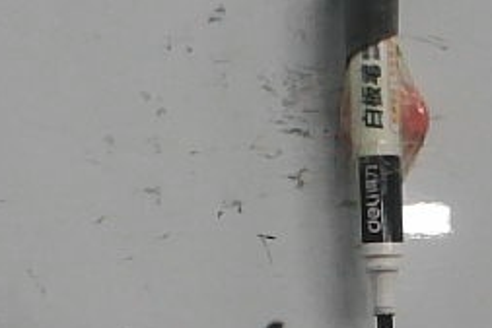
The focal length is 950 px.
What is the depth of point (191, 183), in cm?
33.2
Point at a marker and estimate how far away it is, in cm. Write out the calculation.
Pixel: (380, 92)
Edges: (346, 130), (427, 119)
Apparent span = √((427 − 346)² + (130 − 119)²) = 82 px
Real span ≈ 2.8 cm
Depth = focal length × real span ÷ apparent span = 950 × 2.8 ÷ 82 = 32.4 cm
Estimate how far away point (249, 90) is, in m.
0.33
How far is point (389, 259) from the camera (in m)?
0.31
